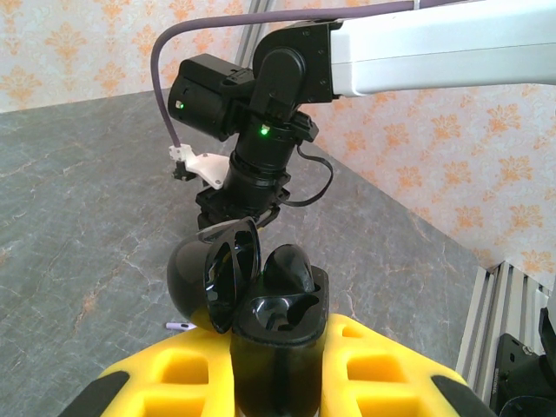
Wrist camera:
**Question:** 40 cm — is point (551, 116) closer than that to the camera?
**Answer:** no

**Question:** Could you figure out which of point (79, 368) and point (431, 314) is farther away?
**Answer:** point (431, 314)

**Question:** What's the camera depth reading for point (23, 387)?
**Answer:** 27 cm

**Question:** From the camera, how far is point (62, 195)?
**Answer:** 42 cm

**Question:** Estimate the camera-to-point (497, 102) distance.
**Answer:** 59 cm

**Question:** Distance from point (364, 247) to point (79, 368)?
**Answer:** 42 cm

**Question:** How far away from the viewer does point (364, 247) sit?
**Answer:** 56 cm

